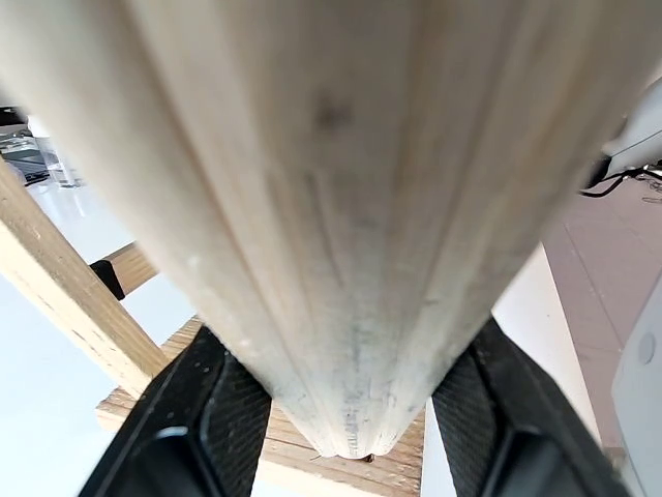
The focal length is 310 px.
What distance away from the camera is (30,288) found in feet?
0.525

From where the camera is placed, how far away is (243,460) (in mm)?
66

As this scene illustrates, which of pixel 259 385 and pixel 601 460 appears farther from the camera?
pixel 259 385

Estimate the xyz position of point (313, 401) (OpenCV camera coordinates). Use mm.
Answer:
(-6, 31, 72)

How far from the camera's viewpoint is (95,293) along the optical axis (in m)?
0.172

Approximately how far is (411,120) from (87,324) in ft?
0.687

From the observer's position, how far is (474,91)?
0.030m

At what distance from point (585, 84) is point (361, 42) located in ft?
0.075

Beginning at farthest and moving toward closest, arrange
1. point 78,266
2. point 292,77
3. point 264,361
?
point 78,266, point 264,361, point 292,77

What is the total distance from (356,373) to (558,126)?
0.050m

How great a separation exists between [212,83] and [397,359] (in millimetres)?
52

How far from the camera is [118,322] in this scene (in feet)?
0.603

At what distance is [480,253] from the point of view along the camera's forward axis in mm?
44

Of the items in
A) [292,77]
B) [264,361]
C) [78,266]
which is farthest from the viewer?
[78,266]

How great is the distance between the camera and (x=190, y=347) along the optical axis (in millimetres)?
65

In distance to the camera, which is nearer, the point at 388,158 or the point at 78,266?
the point at 388,158

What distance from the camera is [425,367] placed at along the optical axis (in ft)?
0.210

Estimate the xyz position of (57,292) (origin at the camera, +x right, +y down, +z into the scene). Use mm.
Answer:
(-144, 13, 160)

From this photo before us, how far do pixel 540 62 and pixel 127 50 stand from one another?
3.8cm

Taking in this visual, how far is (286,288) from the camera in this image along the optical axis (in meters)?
0.047

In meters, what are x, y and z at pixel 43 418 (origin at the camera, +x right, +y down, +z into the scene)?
(-0.248, 0.127, 0.259)

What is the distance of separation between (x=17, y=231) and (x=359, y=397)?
0.171 metres

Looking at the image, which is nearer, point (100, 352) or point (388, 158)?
point (388, 158)
